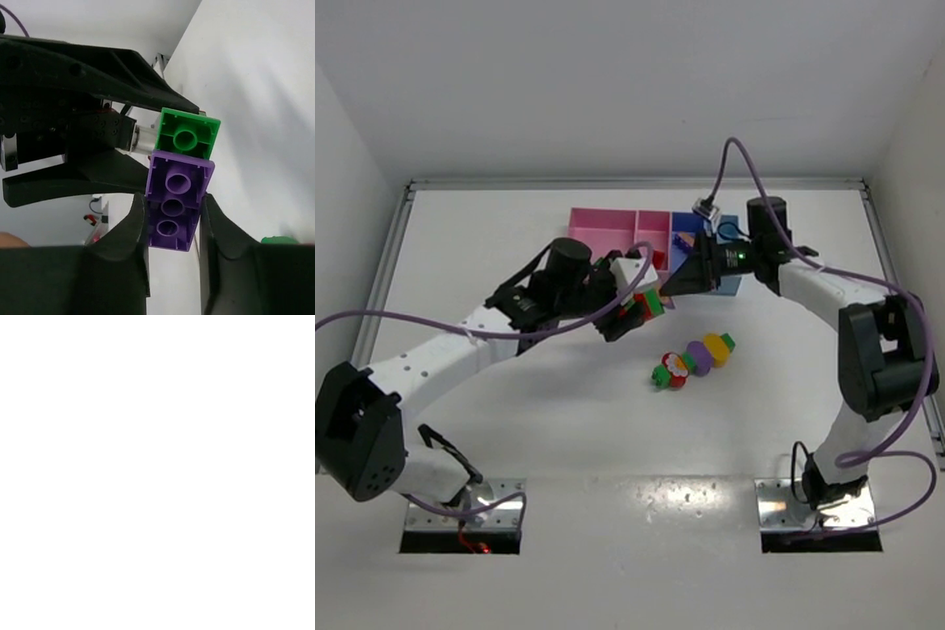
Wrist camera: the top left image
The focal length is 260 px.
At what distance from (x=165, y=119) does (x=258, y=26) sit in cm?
37.4

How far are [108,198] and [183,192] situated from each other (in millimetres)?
948

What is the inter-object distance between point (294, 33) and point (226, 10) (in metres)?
0.214

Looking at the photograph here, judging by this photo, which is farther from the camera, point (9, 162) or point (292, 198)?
point (292, 198)

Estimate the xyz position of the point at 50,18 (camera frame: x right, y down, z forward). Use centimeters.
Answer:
(-28.3, -37.0, 71.6)

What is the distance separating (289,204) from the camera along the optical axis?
0.967 feet

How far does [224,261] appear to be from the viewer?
0.042 meters

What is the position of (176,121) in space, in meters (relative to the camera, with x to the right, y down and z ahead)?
(0.010, -0.018, 0.130)

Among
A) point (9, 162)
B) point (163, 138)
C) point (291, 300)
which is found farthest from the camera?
point (9, 162)

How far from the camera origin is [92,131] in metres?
0.227

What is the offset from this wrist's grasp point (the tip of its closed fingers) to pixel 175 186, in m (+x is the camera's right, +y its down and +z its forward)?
(-0.003, -0.009, -0.021)

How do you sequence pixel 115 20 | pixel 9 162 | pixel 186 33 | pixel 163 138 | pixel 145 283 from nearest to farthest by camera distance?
1. pixel 145 283
2. pixel 163 138
3. pixel 9 162
4. pixel 186 33
5. pixel 115 20

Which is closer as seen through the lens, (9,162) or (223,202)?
(9,162)

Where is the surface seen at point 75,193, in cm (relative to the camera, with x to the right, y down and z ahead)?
(-6.3, 2.8, 20.6)

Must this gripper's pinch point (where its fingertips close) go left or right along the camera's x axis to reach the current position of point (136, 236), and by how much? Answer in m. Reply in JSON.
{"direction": "left", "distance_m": 0.018}

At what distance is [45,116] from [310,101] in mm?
284

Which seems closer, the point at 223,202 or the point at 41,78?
the point at 41,78

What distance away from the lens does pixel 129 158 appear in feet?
0.791

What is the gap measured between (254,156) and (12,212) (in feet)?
4.852

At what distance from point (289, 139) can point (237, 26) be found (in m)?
0.265

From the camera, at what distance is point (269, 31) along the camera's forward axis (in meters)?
0.381

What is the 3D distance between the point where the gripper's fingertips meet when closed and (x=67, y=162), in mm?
111

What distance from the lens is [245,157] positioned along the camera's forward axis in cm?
38.0

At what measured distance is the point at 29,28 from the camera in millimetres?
732

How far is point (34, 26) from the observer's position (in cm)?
73.0

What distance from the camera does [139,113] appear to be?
2.769 feet

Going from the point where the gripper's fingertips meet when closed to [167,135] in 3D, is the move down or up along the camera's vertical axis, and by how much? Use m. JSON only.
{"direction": "up", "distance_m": 0.035}
